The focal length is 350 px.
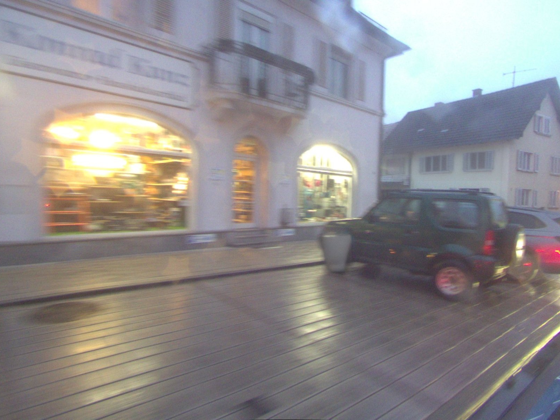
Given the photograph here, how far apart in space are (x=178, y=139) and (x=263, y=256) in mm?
3927

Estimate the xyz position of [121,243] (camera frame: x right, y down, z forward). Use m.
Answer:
(-3.28, 0.67, 7.31)

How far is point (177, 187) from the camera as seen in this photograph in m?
8.83

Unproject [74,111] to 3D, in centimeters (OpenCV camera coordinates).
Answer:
(-391, -181, 670)

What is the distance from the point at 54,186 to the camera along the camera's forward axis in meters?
7.01

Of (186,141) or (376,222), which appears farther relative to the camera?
(186,141)

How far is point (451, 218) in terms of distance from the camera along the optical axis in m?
6.54

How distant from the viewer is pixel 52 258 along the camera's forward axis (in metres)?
6.49

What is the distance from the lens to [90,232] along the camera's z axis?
7.22 metres

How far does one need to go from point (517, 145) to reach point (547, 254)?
63.3 feet

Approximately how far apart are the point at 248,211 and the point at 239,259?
4.32 meters

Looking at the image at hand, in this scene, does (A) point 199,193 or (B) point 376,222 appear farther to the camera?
(A) point 199,193

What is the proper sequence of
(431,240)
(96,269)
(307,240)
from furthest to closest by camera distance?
(307,240), (96,269), (431,240)

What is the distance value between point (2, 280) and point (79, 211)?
6.74 feet

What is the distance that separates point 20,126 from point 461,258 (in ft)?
25.2

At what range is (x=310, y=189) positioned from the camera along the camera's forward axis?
12.2 metres

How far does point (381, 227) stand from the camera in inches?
245

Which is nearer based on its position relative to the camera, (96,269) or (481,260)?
(481,260)

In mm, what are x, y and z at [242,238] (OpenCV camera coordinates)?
(-1016, 740, 9305)

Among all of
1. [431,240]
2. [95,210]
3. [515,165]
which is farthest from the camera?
[515,165]

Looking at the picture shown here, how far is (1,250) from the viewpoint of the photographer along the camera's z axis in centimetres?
602

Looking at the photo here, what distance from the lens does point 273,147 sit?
393 inches

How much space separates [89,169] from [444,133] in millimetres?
26132
